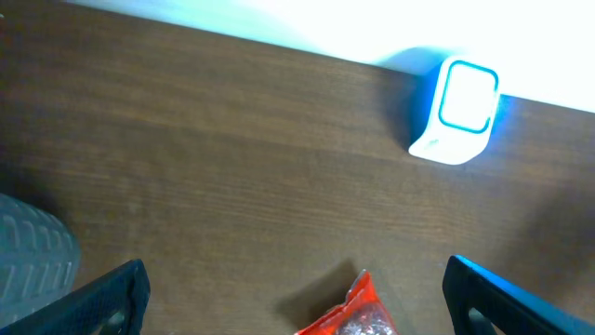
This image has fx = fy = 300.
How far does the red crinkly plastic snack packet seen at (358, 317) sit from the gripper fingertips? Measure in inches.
10.9
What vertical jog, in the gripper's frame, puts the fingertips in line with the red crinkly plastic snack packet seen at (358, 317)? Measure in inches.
down by 8.7
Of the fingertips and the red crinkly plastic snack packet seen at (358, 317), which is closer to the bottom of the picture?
the red crinkly plastic snack packet seen at (358, 317)
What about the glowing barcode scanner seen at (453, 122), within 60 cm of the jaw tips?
yes
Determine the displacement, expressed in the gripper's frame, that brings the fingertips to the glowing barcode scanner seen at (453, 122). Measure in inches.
right by 7.8, down by 1.8 and forward by 12.0
